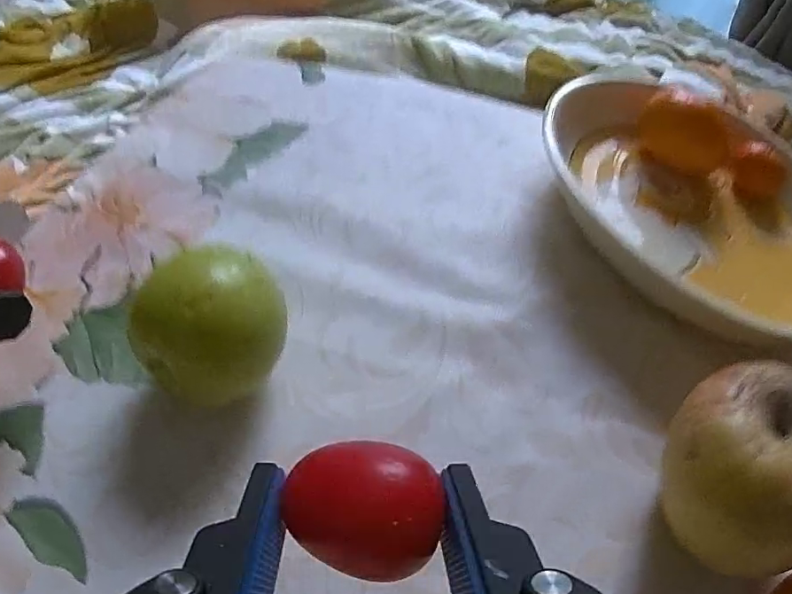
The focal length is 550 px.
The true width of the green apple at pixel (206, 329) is 5.1 centimeters.
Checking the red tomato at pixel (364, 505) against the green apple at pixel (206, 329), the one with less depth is the red tomato.
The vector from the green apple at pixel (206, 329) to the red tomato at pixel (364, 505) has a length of 8.5 centimeters.
